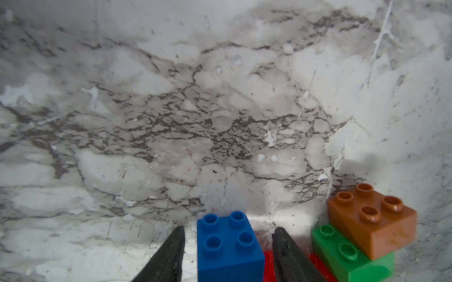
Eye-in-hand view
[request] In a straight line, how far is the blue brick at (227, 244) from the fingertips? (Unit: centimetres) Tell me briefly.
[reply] That's about 1.6cm.
